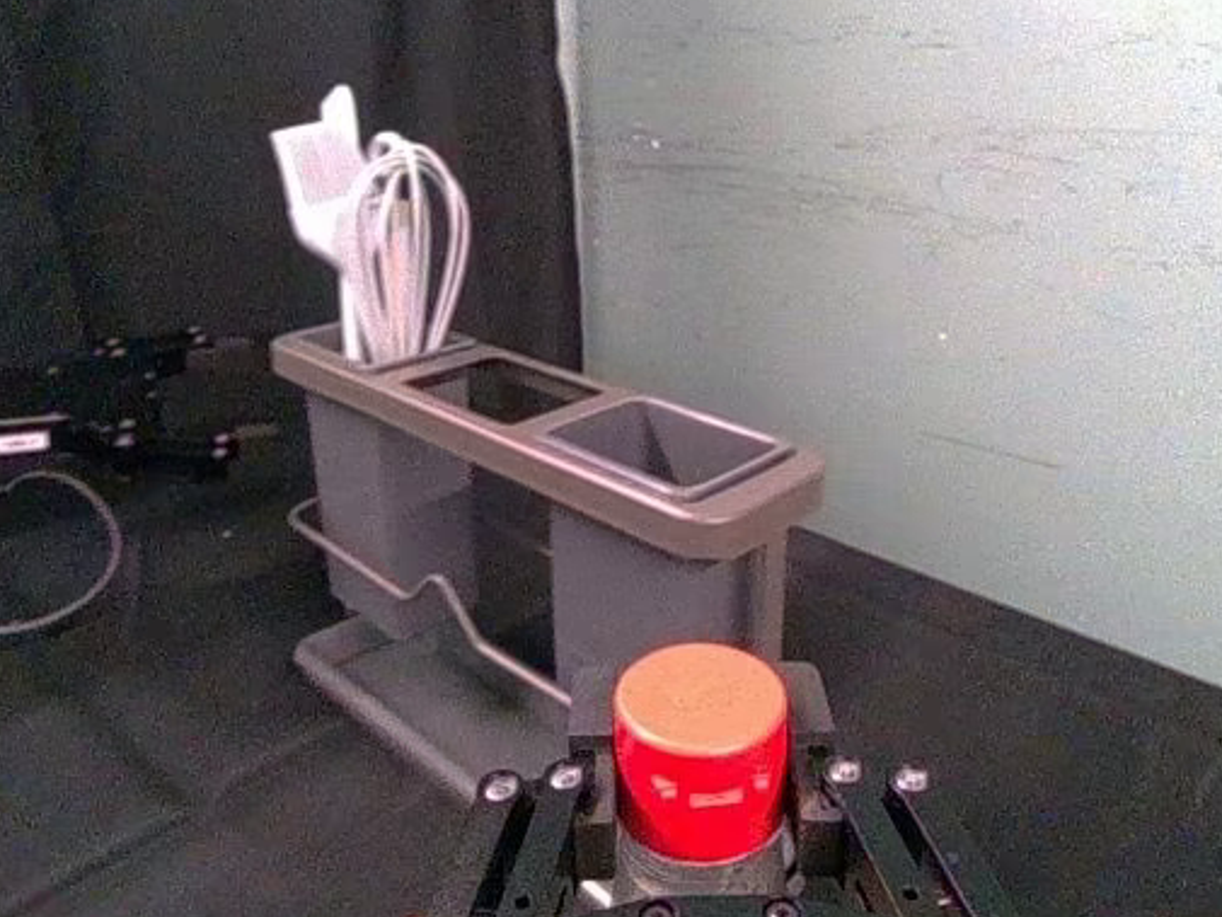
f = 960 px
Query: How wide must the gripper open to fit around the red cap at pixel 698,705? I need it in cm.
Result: 2.3 centimetres.
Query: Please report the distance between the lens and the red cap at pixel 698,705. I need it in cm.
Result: 13.0 centimetres.
